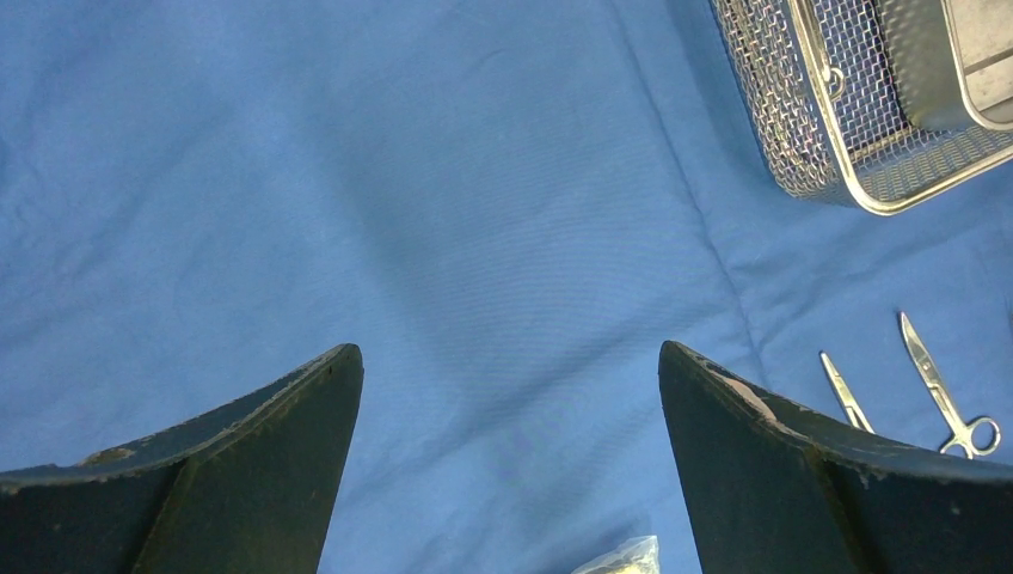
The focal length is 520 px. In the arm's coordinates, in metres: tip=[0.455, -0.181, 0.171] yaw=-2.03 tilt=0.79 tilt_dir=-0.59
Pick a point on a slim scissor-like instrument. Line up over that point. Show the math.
Slim scissor-like instrument: at (962, 439)
Going straight down, the gripper lands at: (478, 294)
Offset right in the image ≈ 0.340 m
Offset up in the image ≈ -0.112 m
Image right, in the arm's axes = (cos(yaw), sin(yaw)) = (cos(-2.03), sin(-2.03)) = (-0.443, -0.896)
Image up, in the arm's axes = (-sin(yaw), cos(yaw)) = (0.896, -0.443)
Move = offset right × image right + offset up × image up = 0.340 × (-0.443, -0.896) + (-0.112) × (0.896, -0.443) = (-0.251, -0.255) m
New position = tip + move = (0.455, -0.181) + (-0.251, -0.255) = (0.204, -0.436) m
Length of the move = √((-0.251)² + (-0.255)²) = 0.358 m
Lined up already (within 0.02 m)? 0.358 ≥ 0.02, so no
